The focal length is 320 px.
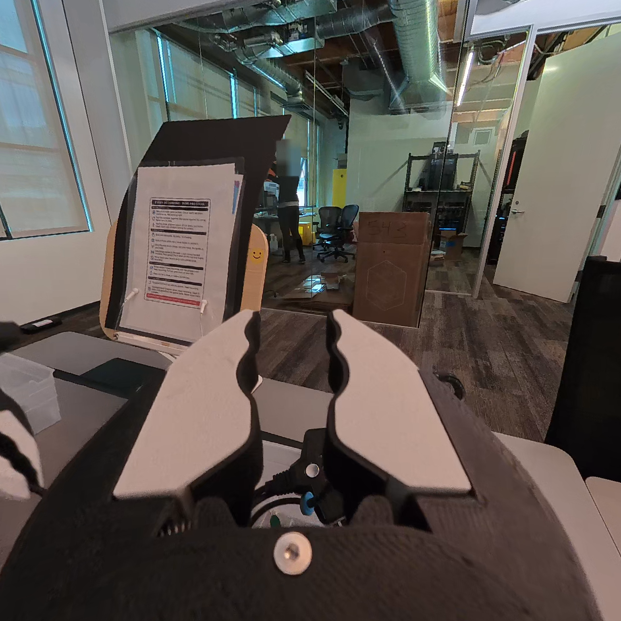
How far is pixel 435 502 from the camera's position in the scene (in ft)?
0.195

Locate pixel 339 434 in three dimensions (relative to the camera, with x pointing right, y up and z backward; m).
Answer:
(0.006, -0.029, -0.073)

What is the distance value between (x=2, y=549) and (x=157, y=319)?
348mm

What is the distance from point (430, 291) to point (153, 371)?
12.164ft

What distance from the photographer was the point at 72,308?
3056 mm

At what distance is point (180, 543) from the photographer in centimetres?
4.8

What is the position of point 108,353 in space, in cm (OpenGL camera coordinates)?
(-52.0, -11.3, -79.1)

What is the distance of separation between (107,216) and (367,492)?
4043 mm

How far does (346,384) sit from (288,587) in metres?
0.050

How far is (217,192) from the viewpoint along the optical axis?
514mm

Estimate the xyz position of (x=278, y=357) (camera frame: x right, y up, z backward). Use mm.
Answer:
(-242, -359, -2302)

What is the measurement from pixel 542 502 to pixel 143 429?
85 millimetres

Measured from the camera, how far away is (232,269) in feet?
1.664

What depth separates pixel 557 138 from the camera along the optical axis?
354.9 centimetres

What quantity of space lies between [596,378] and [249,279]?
2.182ft

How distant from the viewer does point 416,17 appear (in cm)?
364.3

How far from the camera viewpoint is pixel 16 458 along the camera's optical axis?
301mm

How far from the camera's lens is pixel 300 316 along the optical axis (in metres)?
3.102
